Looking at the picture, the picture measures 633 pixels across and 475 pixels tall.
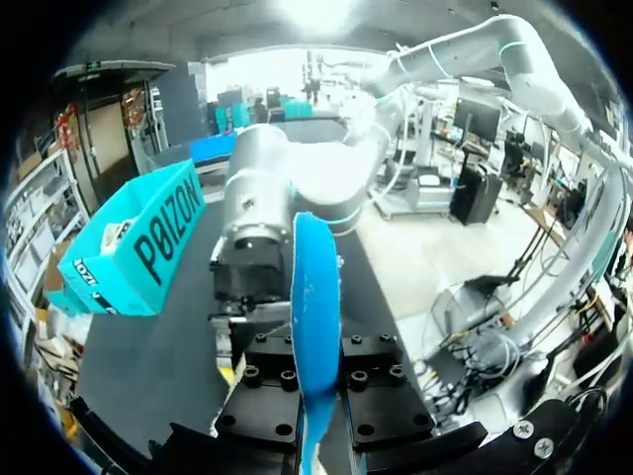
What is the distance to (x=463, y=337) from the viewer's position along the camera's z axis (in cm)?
70.9

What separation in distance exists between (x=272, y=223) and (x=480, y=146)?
2.29 metres

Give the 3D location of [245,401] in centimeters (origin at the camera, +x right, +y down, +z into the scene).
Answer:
(-2.7, 5.6, 5.5)

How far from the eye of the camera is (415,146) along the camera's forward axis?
5.641 ft

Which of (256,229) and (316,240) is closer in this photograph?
(316,240)

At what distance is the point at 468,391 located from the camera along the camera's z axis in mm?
606

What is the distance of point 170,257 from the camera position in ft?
1.20

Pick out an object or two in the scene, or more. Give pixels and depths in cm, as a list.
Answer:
- insole (316, 317): 6.5 cm

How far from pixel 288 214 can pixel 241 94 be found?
1938mm

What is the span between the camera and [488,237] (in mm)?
1646

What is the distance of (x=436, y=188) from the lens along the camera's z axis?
1714 mm

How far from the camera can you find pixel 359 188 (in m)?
0.30

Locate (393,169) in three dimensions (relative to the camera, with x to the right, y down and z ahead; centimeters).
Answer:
(76.1, -77.8, 204.6)

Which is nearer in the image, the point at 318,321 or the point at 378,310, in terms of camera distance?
the point at 318,321

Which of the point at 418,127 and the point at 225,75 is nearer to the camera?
the point at 418,127

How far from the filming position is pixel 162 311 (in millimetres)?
290

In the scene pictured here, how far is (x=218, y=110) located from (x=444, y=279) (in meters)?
2.36
